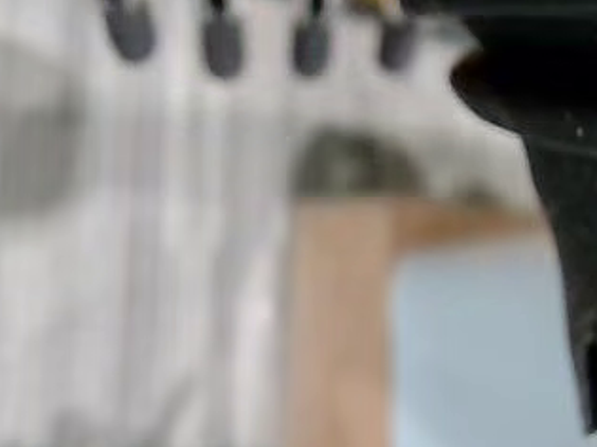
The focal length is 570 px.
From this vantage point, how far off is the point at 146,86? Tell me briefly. It's roughly 58.0 cm from the lens.
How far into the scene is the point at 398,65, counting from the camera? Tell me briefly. It's about 18.2 cm away.
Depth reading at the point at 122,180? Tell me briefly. Depth: 56.9 cm.
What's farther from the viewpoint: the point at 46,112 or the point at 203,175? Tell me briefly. The point at 203,175 is the farther one.
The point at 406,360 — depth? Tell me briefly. Somewhere near 49.5 cm.
